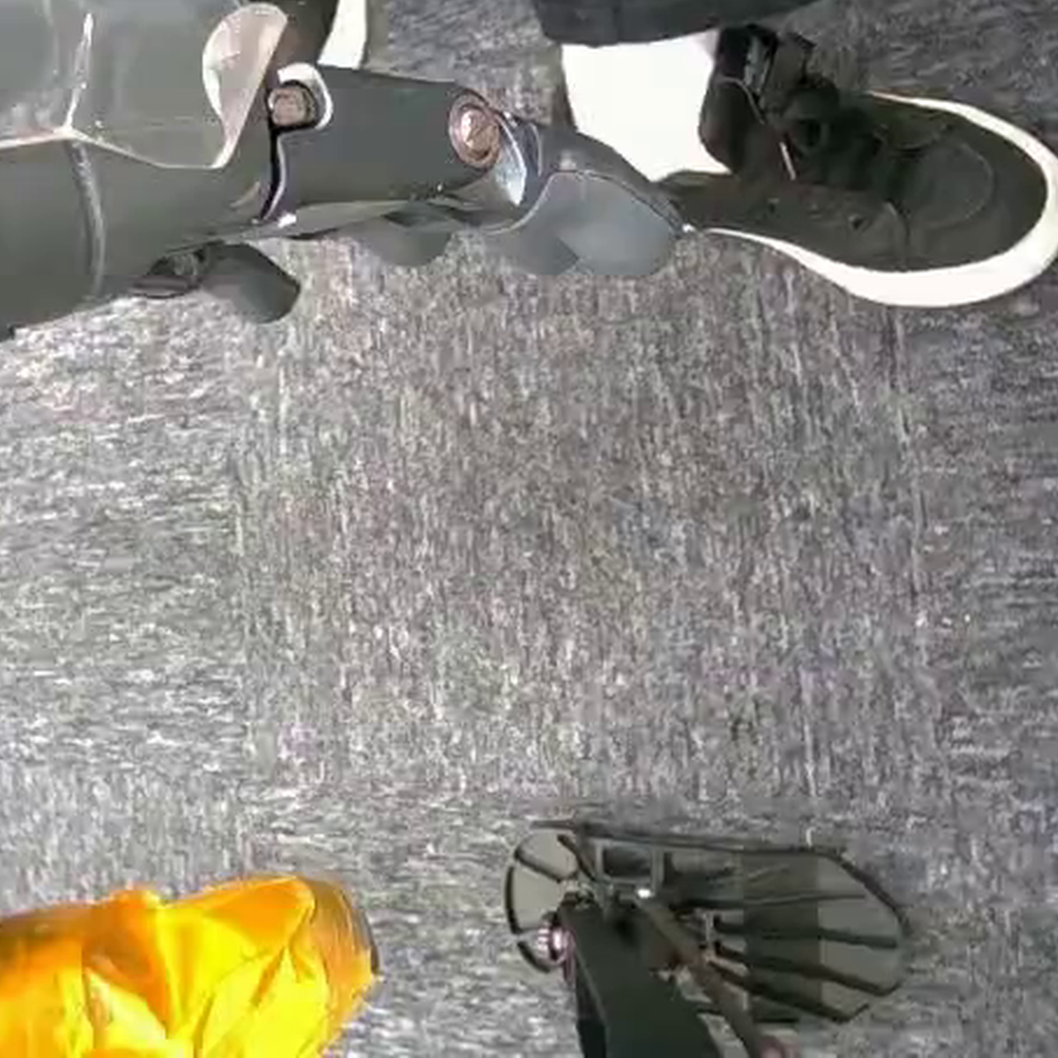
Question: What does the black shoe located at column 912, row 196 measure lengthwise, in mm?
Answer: About 186 mm.

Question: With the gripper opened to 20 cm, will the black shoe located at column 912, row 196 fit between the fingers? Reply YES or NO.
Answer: YES.

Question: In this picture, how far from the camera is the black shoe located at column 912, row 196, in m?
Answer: About 0.491 m.

